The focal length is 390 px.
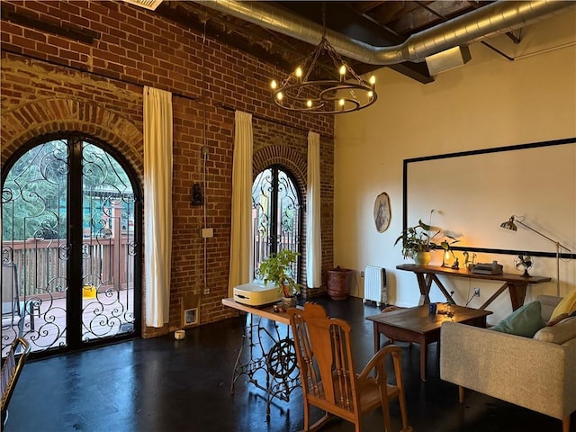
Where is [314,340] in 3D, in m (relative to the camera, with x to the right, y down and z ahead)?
(0.16, 0.77, 2.42)

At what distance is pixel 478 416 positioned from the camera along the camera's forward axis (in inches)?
114

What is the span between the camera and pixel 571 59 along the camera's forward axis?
4.72 meters

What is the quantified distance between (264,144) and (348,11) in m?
2.20

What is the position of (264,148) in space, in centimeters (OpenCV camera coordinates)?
(-37, -104, 604)

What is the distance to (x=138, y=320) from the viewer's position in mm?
4711

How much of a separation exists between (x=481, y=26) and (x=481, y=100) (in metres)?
1.71

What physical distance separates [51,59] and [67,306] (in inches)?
101

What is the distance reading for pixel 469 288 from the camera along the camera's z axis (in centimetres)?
556

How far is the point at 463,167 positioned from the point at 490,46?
5.28ft

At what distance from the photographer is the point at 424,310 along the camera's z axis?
421 centimetres

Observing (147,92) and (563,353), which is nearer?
(563,353)

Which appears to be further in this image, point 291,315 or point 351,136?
point 351,136

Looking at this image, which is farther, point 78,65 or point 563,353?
point 78,65

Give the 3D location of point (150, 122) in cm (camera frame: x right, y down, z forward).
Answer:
(-161, -109, 456)

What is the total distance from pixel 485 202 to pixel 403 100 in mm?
2107

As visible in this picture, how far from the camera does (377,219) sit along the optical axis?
6.65 m

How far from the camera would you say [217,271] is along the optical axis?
5.38 m

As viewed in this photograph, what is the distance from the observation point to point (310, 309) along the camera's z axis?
237 centimetres

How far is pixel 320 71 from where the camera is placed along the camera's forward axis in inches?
266

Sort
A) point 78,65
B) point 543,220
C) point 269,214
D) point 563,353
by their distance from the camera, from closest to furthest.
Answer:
point 563,353
point 78,65
point 543,220
point 269,214

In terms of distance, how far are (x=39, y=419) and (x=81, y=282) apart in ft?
5.65

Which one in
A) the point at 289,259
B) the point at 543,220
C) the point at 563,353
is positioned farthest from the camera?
the point at 543,220
